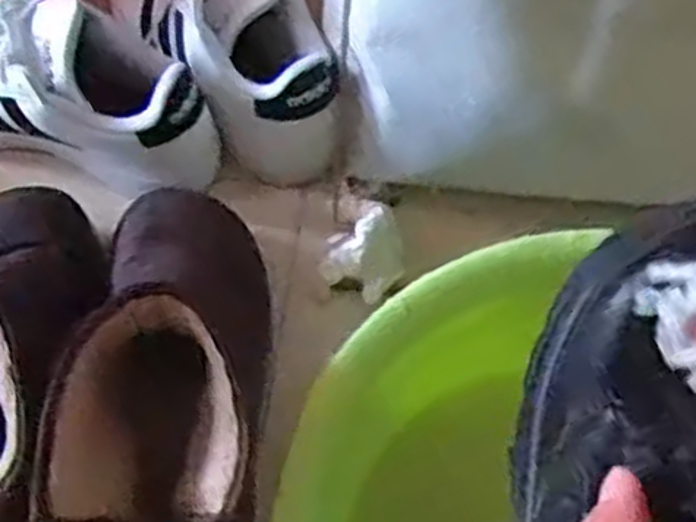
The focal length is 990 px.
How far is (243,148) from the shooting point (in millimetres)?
721

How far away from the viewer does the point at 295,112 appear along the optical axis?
0.67 metres

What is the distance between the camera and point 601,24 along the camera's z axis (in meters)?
0.53

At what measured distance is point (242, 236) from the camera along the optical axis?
670mm

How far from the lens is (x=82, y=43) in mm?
671

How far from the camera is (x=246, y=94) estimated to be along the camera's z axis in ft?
2.24

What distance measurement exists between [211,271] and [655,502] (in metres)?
0.37

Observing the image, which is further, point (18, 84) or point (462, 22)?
point (18, 84)

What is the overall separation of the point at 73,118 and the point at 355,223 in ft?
0.68

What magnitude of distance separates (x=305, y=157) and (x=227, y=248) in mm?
100

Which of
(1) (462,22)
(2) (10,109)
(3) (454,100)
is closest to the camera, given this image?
(1) (462,22)

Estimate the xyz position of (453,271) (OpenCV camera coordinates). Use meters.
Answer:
(0.055, 0.006, 0.526)

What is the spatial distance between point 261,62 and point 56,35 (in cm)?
14.8

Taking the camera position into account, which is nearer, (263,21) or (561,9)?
(561,9)

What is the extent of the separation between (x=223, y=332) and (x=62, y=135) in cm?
18.9

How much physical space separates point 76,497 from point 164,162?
31.4 cm

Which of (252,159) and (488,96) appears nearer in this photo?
(488,96)

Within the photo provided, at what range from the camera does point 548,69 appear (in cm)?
54.8

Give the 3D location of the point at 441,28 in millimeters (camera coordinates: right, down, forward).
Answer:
(52, -131, 565)

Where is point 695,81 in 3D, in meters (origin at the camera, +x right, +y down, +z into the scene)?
(0.192, -0.099, 0.570)

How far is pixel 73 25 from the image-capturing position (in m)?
0.66

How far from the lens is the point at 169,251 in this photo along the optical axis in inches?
24.10

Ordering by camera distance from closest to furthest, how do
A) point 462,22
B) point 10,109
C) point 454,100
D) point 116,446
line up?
1. point 116,446
2. point 462,22
3. point 454,100
4. point 10,109
